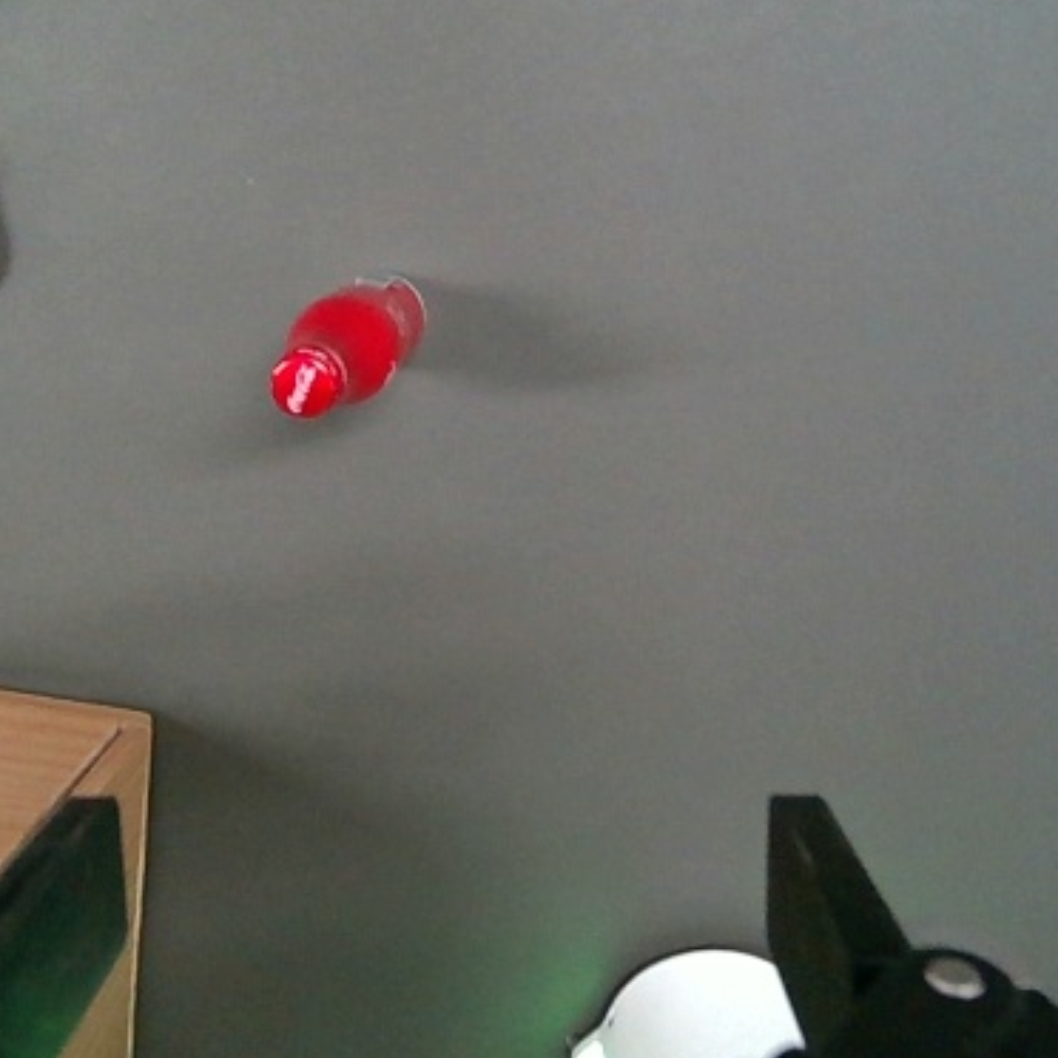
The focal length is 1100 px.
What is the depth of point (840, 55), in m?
0.572
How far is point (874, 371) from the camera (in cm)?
61.1
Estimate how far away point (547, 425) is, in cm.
62.4
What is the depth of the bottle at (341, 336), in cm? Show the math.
True size ≈ 5.2 cm
Edge pixels: (324, 301), (372, 397)
Apparent size = √((372 − 324)² + (397 − 301)²) = 107 px
Depth = focal length × true size / apparent size = 1100 × 5.2 / 107 = 53.5 cm
